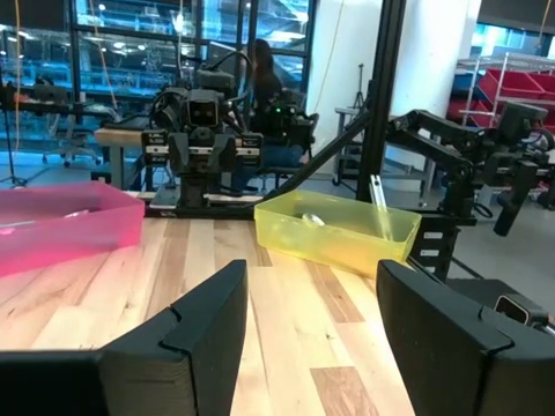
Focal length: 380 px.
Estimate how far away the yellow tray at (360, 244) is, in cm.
59.3
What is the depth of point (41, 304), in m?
0.420
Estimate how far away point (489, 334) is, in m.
0.063
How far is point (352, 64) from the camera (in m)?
4.325
